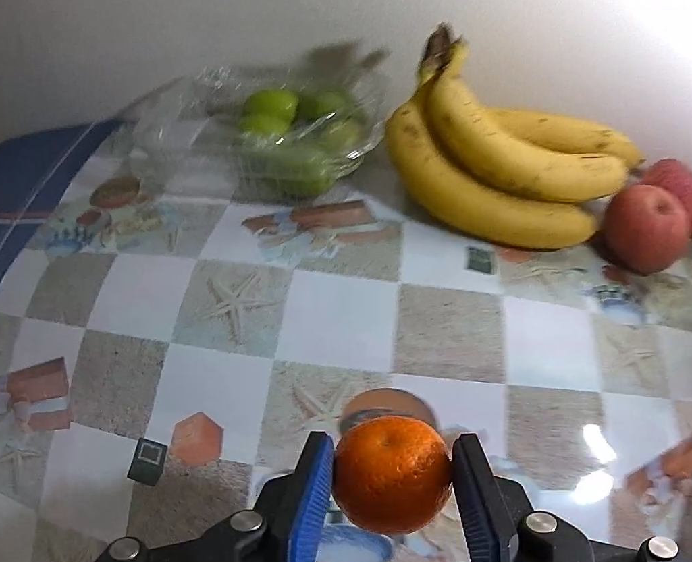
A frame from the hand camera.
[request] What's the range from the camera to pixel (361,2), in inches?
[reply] Depth: 12.1 in.
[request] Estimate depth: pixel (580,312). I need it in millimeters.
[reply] Around 251 mm.
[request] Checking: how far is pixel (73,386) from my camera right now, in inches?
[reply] The depth is 8.5 in.
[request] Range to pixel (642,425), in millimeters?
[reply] I'd say 202 mm.
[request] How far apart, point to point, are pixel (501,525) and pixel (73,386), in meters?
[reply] Just about 0.253 m.
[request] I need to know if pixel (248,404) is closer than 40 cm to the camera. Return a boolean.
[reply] True
